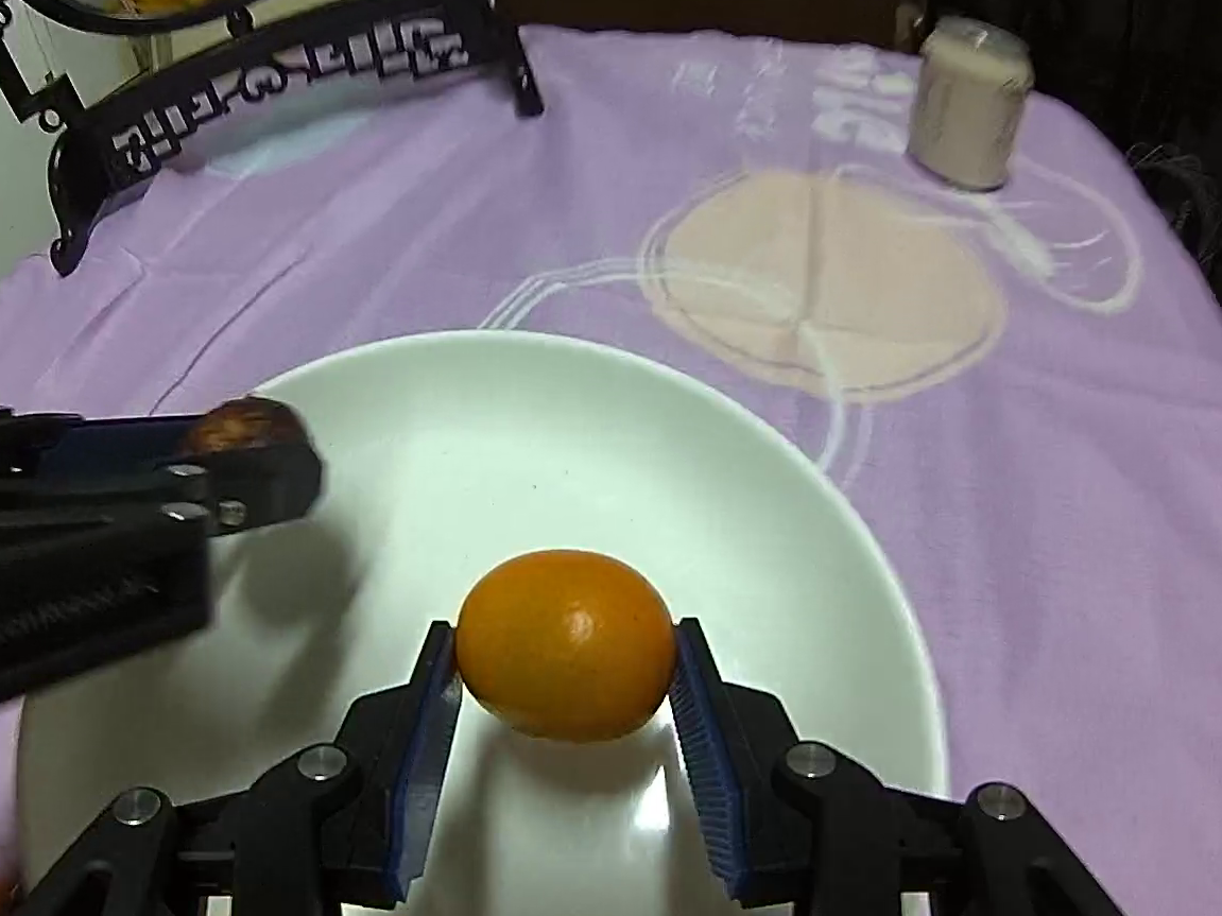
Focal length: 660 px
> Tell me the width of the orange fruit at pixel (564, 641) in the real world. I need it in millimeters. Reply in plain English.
A gripper closing on the orange fruit at pixel (564, 641) needs an opening of about 38 millimetres.
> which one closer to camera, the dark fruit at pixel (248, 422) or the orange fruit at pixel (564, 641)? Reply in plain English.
Between the dark fruit at pixel (248, 422) and the orange fruit at pixel (564, 641), the one that comes first in depth is the orange fruit.
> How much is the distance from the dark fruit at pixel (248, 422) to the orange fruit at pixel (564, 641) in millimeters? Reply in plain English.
distance from the dark fruit at pixel (248, 422) to the orange fruit at pixel (564, 641) is roughly 102 millimetres
